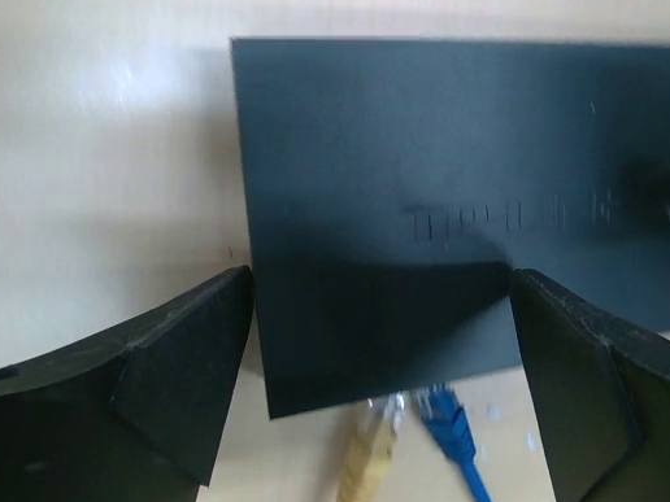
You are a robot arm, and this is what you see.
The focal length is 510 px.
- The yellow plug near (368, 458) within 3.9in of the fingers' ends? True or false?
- true
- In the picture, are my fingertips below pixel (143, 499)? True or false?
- false
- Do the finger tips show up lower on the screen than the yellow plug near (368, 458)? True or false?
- false
